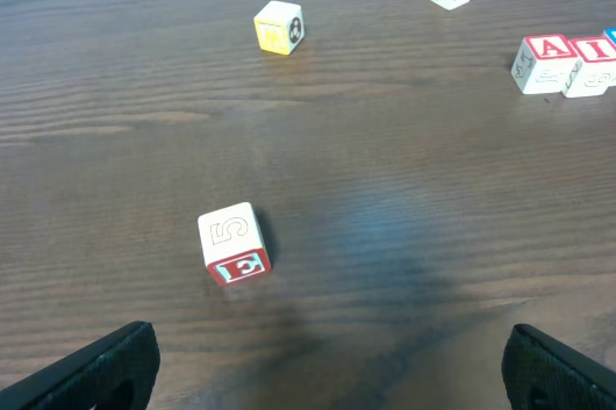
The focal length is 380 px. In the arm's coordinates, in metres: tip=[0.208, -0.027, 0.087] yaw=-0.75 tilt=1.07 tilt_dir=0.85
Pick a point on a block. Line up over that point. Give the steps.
Block: at (543, 58)
Where the gripper would land: (333, 402)
Offset right in the picture ~ 0.149 m
Offset up in the picture ~ 0.213 m
Picture right, in the arm's axes = (cos(yaw), sin(yaw)) = (cos(-0.75), sin(-0.75)) = (0.732, -0.682)
Picture up, in the arm's axes = (-sin(yaw), cos(yaw)) = (0.682, 0.732)
Move = offset right * picture right + offset up * picture up = 0.149 * (0.732, -0.682) + 0.213 * (0.682, 0.732) = (0.254, 0.054) m
Goal = tip + move = (0.208, -0.027) + (0.254, 0.054) = (0.462, 0.027) m
Distance to move = sqrt(0.254**2 + 0.054**2) = 0.260 m
Lined up before the move (within 0.02 m)? 0.260 >= 0.02, so no
